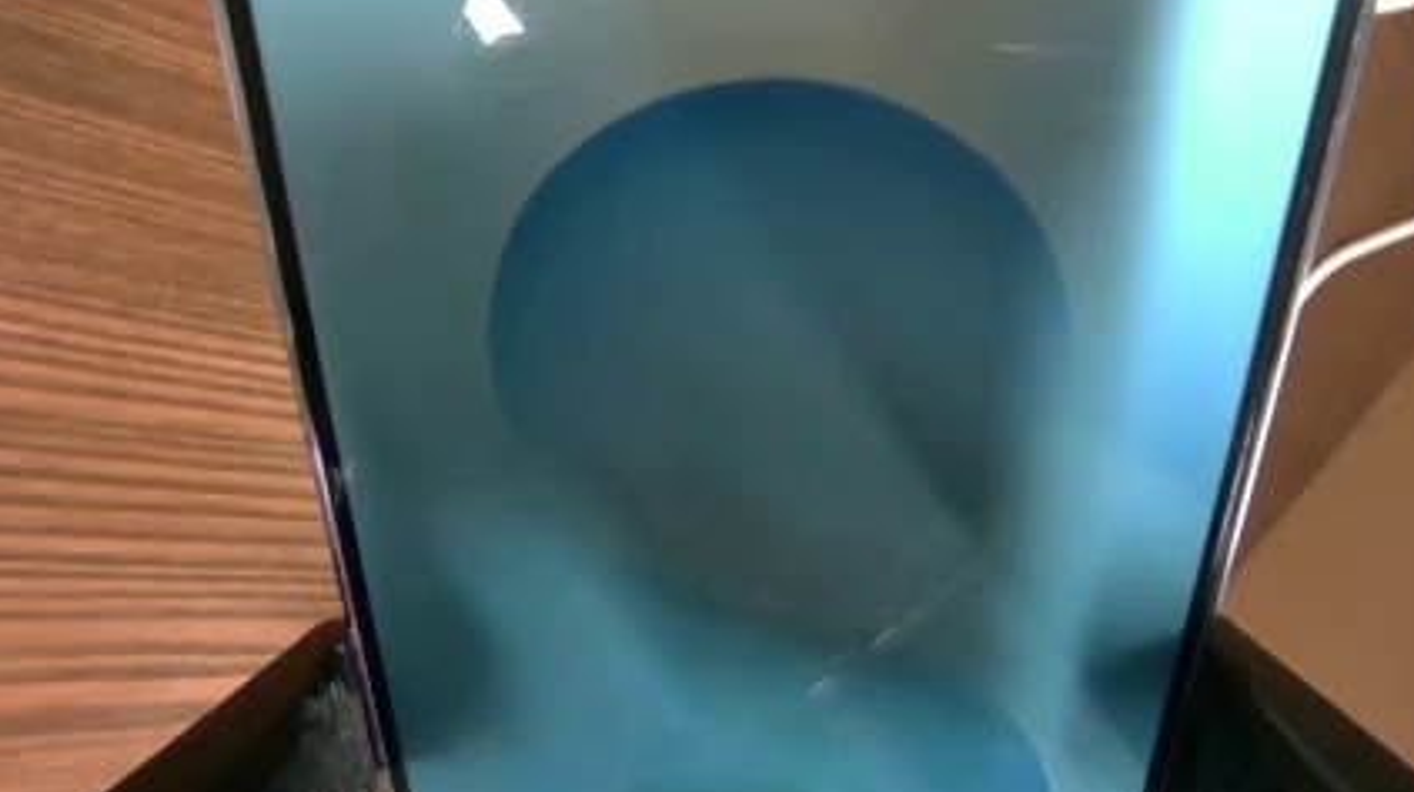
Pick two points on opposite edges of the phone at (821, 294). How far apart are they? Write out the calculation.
Physical span: about 7.0 cm
Edges: (282, 294), (1291, 294)
Apparent span = 1291 - 282 = 1009 px
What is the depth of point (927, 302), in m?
0.076
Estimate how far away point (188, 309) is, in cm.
25.7
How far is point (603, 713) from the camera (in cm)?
9.2
